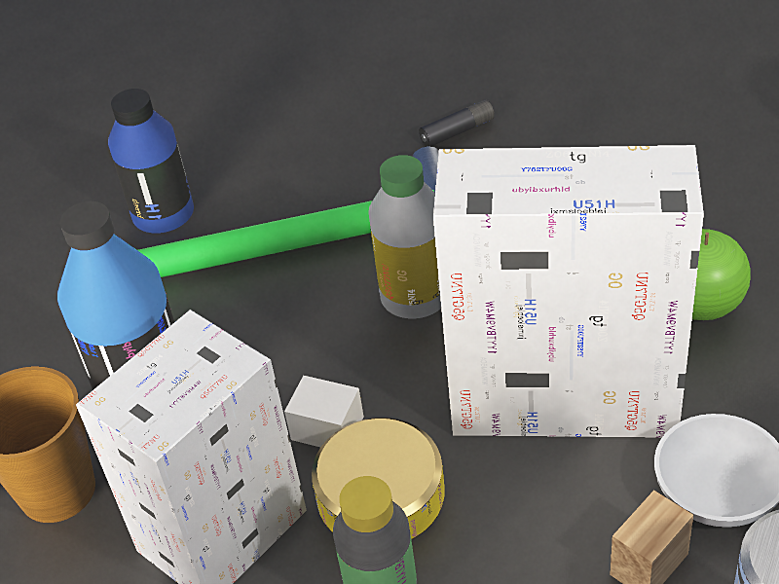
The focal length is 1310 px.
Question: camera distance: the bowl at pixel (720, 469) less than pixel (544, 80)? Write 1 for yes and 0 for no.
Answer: 1

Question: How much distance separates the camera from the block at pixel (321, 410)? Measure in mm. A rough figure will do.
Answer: 884

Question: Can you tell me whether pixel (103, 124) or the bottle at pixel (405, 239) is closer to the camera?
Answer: bottle at pixel (405, 239)

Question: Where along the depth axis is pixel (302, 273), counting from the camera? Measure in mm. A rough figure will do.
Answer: 1022

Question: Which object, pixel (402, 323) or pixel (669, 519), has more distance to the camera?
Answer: pixel (402, 323)

